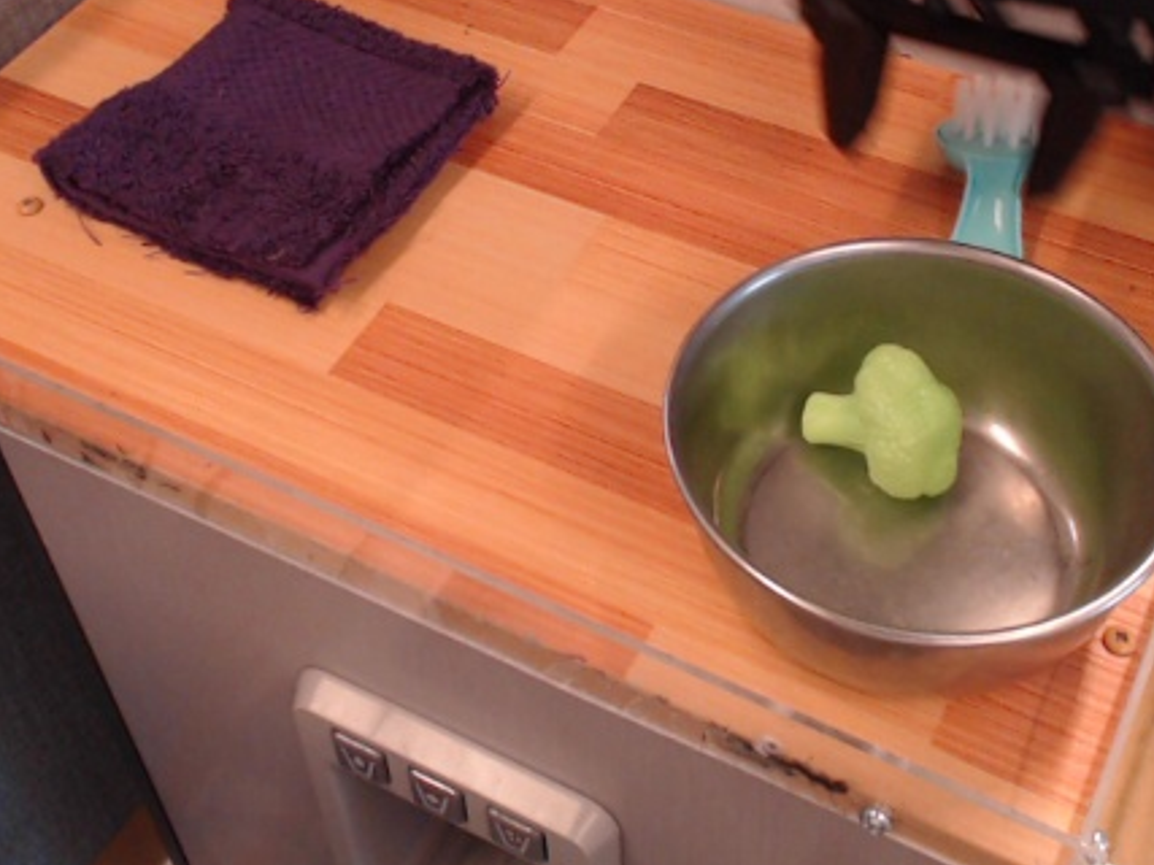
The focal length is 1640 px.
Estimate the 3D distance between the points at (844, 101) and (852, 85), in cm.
0.7
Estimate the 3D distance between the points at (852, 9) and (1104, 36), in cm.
6.6
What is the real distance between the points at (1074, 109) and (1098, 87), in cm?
1.0
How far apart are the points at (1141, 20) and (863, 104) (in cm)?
8.4
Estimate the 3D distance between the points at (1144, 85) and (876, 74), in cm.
7.9
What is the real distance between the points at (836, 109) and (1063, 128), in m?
0.064
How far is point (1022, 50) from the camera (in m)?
0.437
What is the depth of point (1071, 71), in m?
0.428
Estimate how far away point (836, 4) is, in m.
0.441
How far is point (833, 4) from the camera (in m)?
0.442
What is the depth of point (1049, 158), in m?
0.446
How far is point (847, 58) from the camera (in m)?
0.451
